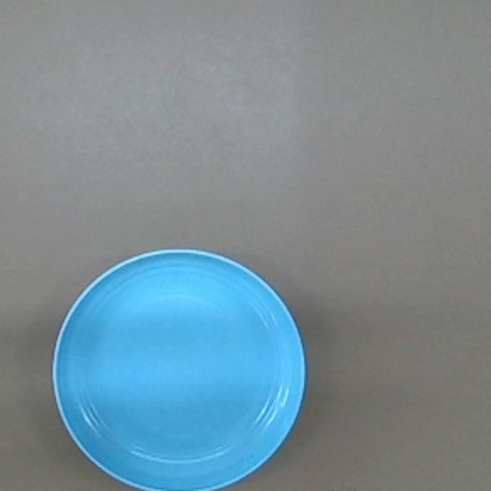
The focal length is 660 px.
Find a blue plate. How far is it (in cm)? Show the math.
Pixel: (177, 352)
Opposite edges: (55, 372), (304, 372)
Apparent size = 304 − 55 = 249 px
True size ≈ 19.6 cm
Depth = focal length × true size ÷ apparent size = 660 × 19.6 ÷ 249 = 52.0 cm
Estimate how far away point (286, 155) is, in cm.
52.3
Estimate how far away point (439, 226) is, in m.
0.530
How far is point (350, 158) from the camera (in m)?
0.524
